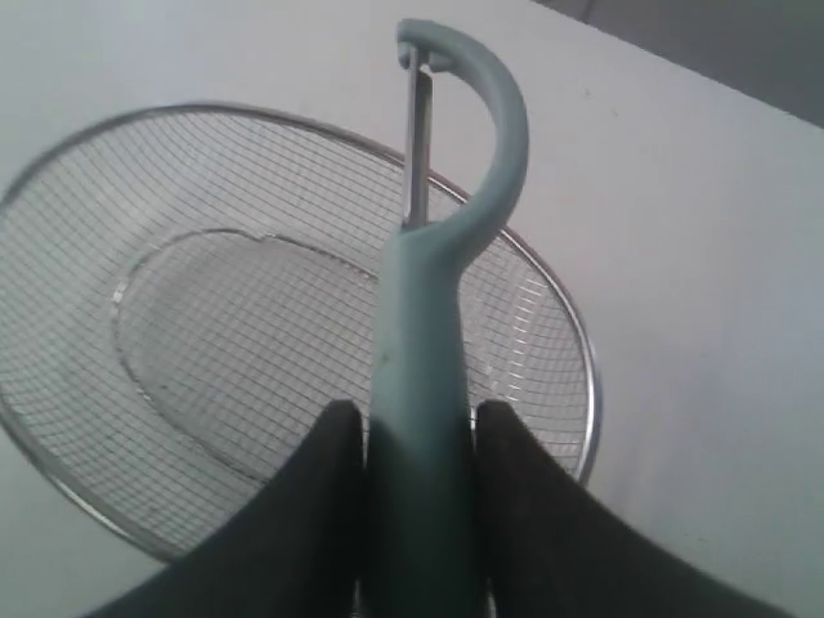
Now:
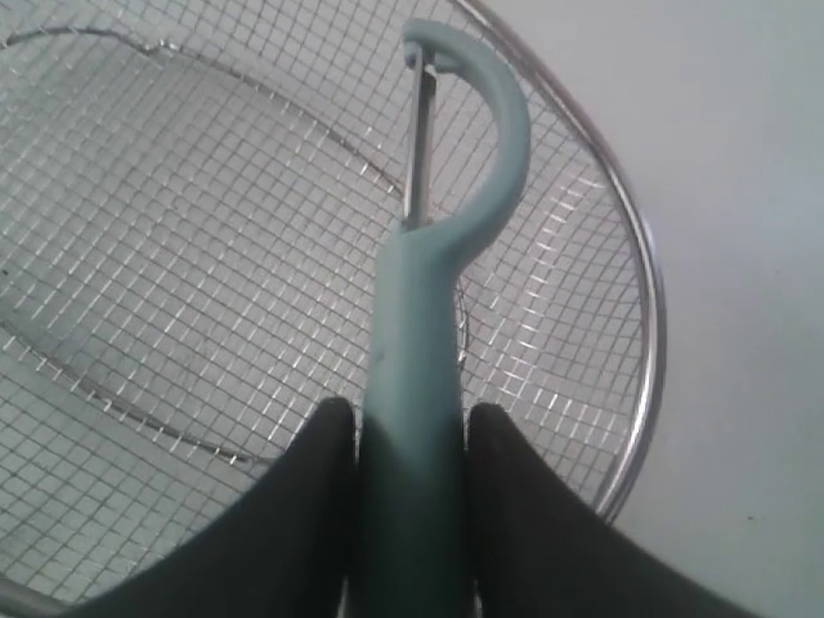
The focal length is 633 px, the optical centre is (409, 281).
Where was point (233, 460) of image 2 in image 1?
hidden
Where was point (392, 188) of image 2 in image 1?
hidden
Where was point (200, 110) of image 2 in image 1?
[291, 273]
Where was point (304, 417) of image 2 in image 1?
hidden
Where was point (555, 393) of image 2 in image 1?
hidden
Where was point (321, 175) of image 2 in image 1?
[370, 308]
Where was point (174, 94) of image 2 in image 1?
[274, 264]
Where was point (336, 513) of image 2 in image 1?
on the gripper
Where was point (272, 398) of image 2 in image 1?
hidden
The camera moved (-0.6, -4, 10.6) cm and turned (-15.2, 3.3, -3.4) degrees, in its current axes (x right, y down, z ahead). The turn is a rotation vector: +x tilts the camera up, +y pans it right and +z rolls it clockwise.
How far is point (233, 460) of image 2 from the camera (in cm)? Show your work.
Same point in image 1: hidden, so can't triangulate
Estimated depth ≈ 21.8 cm
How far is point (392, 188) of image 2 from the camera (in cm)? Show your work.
Same point in image 1: hidden, so can't triangulate
Estimated depth ≈ 24.8 cm
